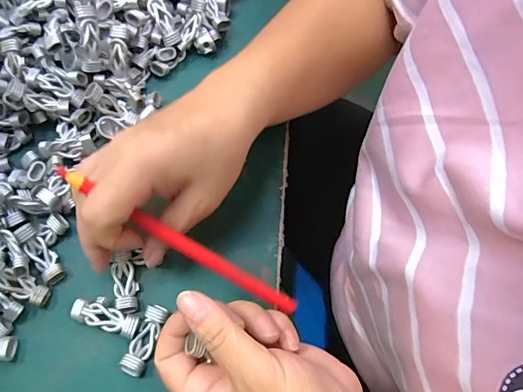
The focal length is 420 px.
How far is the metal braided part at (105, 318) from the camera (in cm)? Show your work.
Edges: (73, 304), (138, 327)
Actual span ≈ 4.6 cm
Apparent span = √((138 - 73)² + (327 - 304)²) = 69 px
Distance = focal length · actual span / apparent span = 420 · 4.6 / 69 = 28.0 cm
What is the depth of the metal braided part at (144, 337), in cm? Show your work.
Edges: (159, 306), (129, 375)
Actual span ≈ 5.0 cm
Apparent span = √((159 - 129)² + (375 - 306)²) = 75 px
Distance = focal length · actual span / apparent span = 420 · 5.0 / 75 = 28.0 cm
